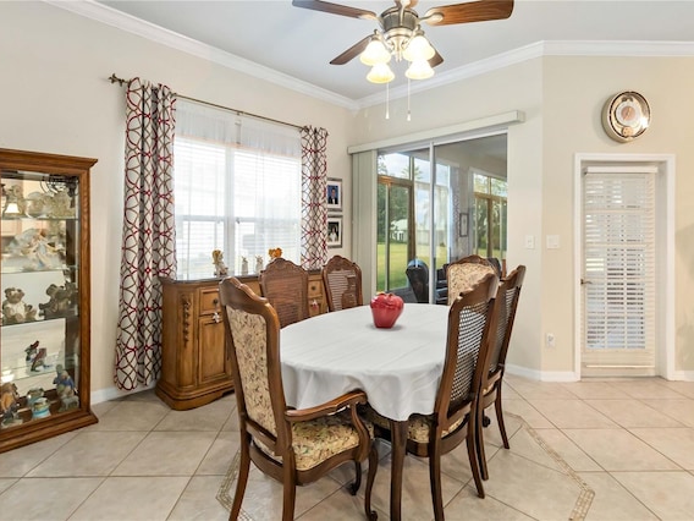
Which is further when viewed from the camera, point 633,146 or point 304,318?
point 633,146

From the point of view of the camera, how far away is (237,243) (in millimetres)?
3709

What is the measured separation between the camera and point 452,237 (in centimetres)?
415

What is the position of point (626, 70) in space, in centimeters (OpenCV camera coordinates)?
(243, -165, 332)

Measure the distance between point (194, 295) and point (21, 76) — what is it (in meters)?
1.80

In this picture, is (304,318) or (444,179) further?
(444,179)

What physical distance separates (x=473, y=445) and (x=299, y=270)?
1.56 meters

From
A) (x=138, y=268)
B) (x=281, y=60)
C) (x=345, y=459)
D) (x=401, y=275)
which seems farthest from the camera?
(x=401, y=275)

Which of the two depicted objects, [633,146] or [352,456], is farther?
[633,146]

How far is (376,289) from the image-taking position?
4.74 meters

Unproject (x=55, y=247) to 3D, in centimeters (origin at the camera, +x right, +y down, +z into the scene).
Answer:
(-193, -8, 258)

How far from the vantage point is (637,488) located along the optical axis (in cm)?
191

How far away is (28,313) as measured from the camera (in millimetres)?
2497

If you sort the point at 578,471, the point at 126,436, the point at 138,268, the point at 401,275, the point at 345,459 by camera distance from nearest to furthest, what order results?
the point at 345,459 < the point at 578,471 < the point at 126,436 < the point at 138,268 < the point at 401,275

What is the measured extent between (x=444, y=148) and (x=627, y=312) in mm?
2358

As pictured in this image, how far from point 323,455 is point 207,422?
61.4 inches

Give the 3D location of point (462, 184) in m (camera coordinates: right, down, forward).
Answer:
(1.22, -0.81, 4.06)

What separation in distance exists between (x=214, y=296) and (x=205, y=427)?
0.93 metres

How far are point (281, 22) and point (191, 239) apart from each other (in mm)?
1899

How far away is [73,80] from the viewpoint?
2.76m

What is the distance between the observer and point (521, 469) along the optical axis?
2089 millimetres

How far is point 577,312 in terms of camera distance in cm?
338

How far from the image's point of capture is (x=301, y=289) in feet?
9.09
